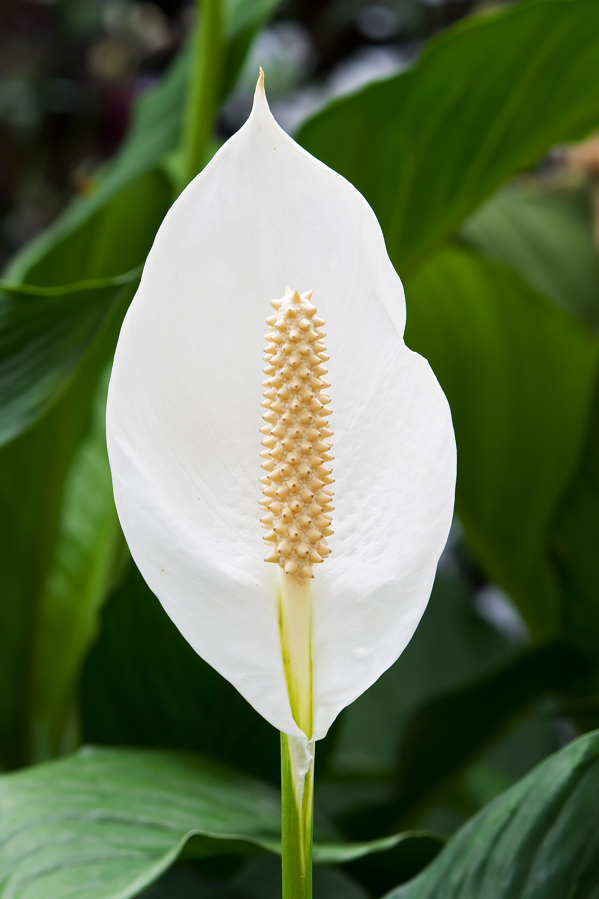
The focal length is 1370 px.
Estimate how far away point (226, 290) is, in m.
0.27
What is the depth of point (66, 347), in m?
0.35
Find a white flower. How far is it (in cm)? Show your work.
Pixel: (223, 420)
Endpoints: (260, 83), (313, 735)
Size in the image = sqrt((313 - 260)^2 + (735 - 83)^2) = 654 px
Real size: about 12.5 cm
Distance from the camera = focal length * real size / size in the image = 1370 * 12.5 / 654 = 26.2 cm
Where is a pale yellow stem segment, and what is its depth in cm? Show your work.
Pixel: (298, 648)
Endpoints: (291, 576), (309, 738)
Size in the image = sqrt((309 - 291)^2 + (738 - 576)^2) = 163 px
Real size: about 3.1 cm
Distance from the camera = focal length * real size / size in the image = 1370 * 3.1 / 163 = 26.1 cm
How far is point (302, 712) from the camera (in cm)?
25.6
